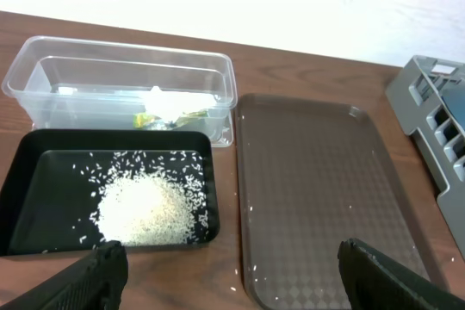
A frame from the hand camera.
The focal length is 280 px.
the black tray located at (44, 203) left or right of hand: left
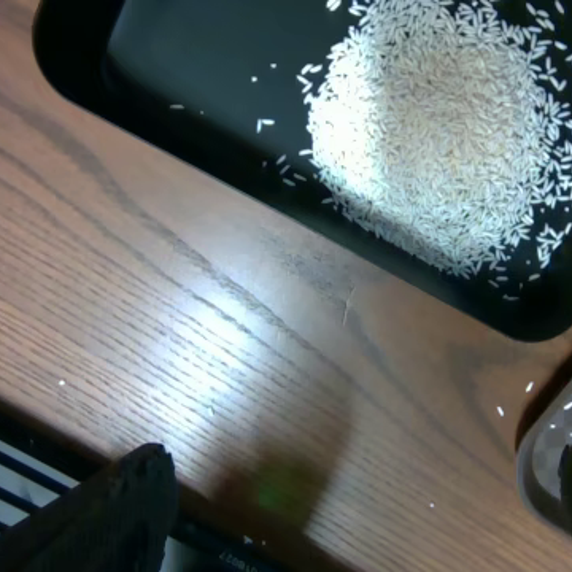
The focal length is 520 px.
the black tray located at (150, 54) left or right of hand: left
